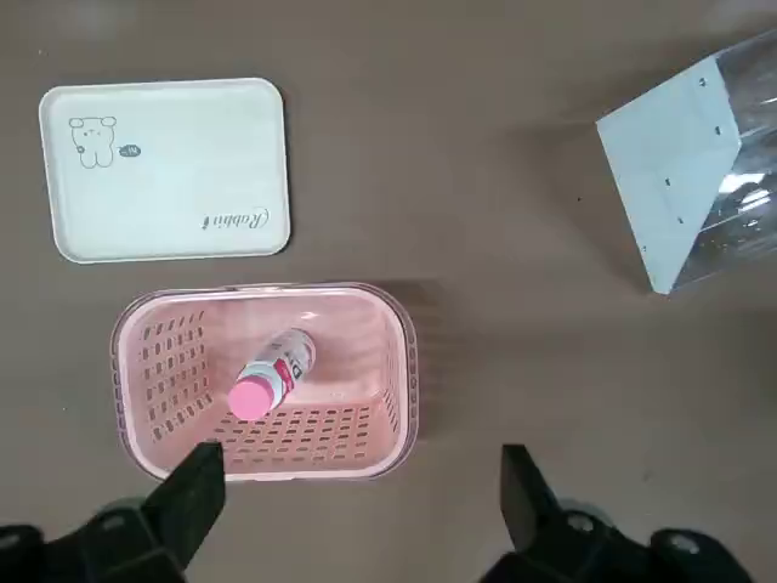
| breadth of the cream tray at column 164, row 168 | 0.223 meters. |
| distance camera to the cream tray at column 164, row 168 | 0.603 meters. |
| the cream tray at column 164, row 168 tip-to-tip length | 0.315 meters. |
